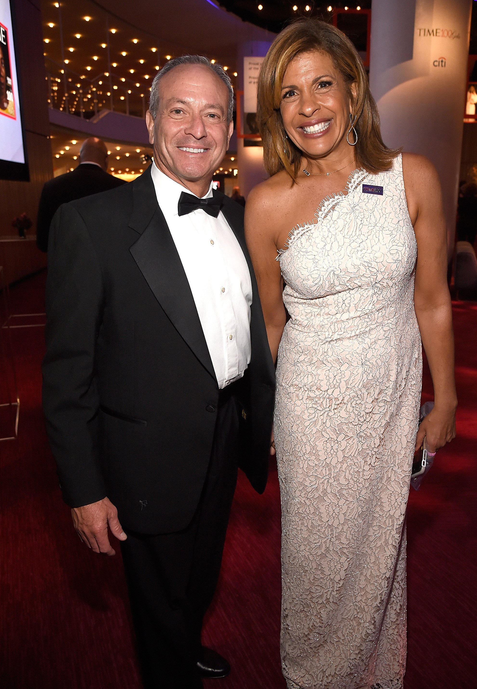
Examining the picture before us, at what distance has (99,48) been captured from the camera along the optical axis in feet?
56.7

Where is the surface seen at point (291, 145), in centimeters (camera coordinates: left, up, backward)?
(-18, 68, -178)

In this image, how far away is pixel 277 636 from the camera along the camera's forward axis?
209 cm

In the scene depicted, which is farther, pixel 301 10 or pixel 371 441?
pixel 301 10

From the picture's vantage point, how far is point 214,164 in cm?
153

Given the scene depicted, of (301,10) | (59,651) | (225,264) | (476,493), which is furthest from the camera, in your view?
(301,10)

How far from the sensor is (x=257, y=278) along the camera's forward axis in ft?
5.71

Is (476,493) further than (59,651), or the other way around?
(476,493)

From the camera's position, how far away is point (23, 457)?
3.62m

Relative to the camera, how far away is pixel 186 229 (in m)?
1.46

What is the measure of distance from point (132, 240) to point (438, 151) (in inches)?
244

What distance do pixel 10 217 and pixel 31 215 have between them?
104 cm

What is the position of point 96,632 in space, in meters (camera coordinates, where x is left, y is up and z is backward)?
(0.58, -1.18, -2.12)

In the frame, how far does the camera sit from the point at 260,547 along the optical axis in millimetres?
2639

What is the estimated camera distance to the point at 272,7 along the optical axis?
565 inches

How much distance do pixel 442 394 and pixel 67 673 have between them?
170 cm

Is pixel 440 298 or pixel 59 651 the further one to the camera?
pixel 59 651

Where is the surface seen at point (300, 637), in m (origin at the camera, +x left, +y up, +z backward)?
(-0.21, -1.02, -1.79)

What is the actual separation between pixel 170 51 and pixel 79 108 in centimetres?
455

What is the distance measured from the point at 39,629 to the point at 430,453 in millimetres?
1723

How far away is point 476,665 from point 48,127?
11767 mm

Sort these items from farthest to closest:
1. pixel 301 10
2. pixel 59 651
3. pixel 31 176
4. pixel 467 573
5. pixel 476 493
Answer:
pixel 301 10 → pixel 31 176 → pixel 476 493 → pixel 467 573 → pixel 59 651

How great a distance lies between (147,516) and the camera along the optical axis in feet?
4.80
